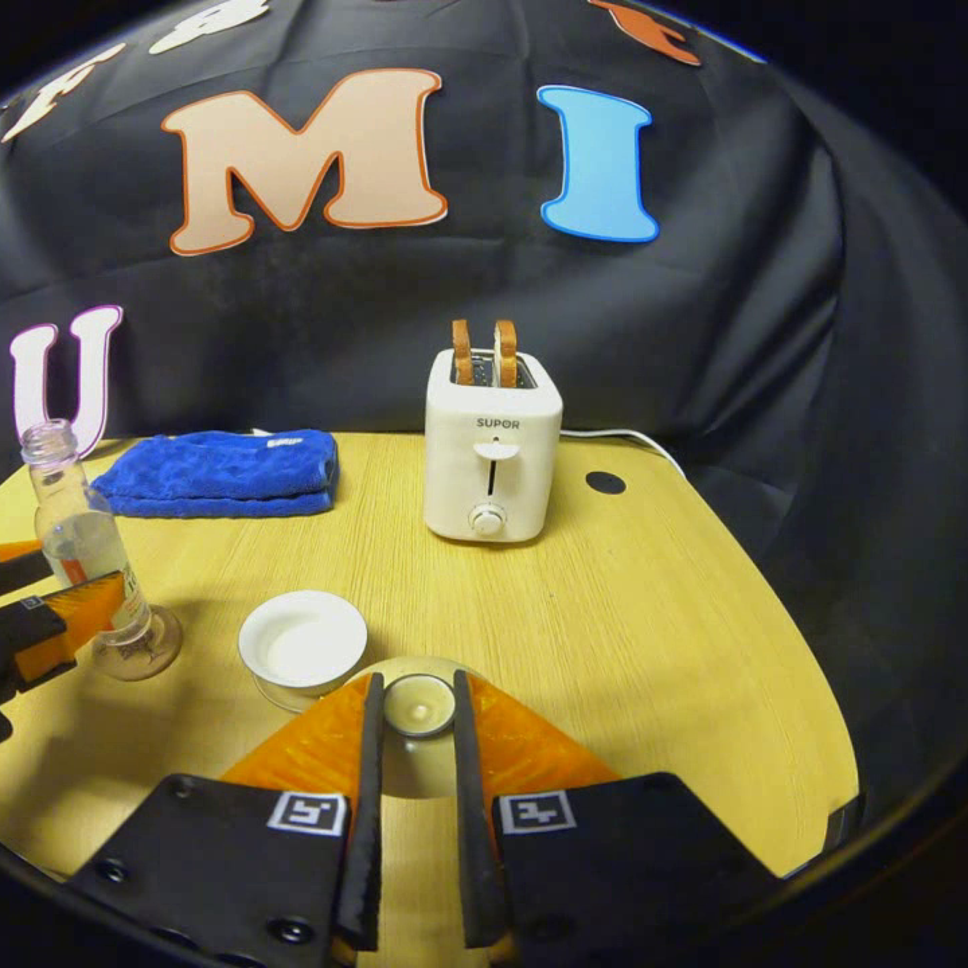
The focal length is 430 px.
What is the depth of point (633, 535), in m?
0.444
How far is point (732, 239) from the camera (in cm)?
38.4
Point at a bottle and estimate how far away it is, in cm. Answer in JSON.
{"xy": [133, 650], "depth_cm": 28.6}
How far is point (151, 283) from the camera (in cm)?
50.5
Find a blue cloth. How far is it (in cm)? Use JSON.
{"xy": [194, 475], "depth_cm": 52.1}
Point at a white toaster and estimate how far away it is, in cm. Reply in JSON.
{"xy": [492, 425], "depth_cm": 35.9}
